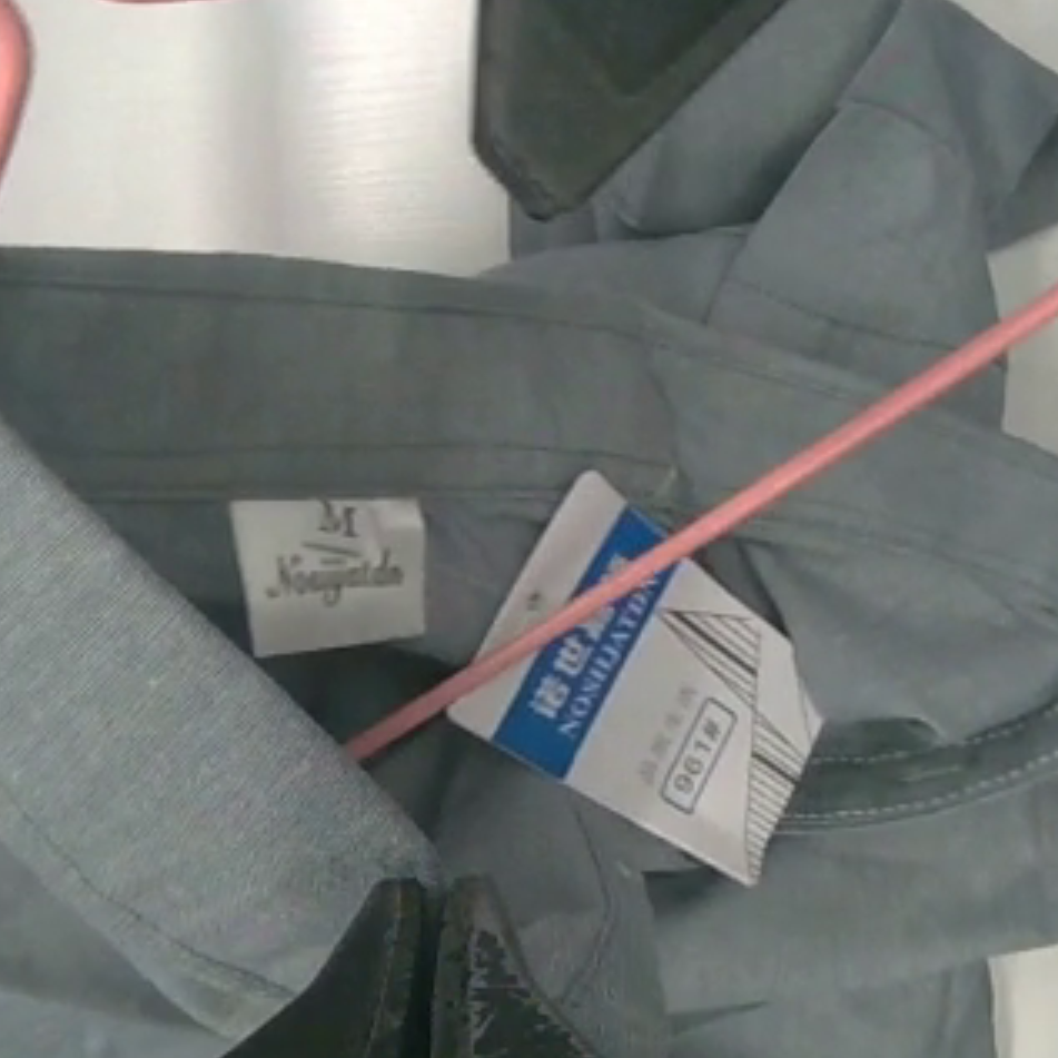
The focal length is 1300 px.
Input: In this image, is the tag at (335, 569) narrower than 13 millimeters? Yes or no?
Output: no
